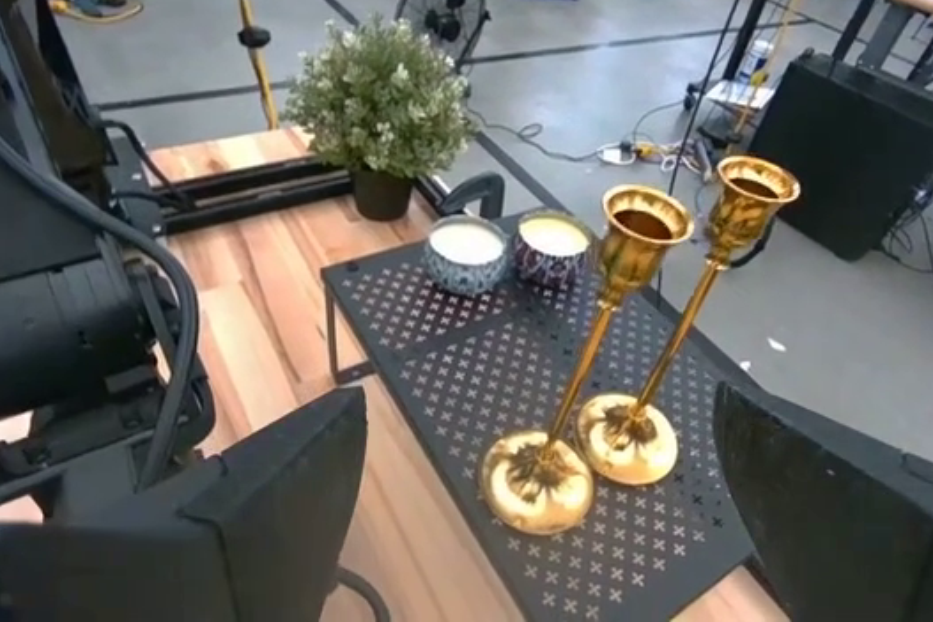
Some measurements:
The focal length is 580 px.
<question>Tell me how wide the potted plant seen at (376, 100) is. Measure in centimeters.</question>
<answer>16.6 centimeters</answer>
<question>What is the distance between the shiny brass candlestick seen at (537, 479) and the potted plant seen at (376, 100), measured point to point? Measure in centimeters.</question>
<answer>41.4 centimeters</answer>
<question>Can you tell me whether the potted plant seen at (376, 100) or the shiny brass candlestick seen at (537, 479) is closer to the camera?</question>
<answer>The shiny brass candlestick</answer>
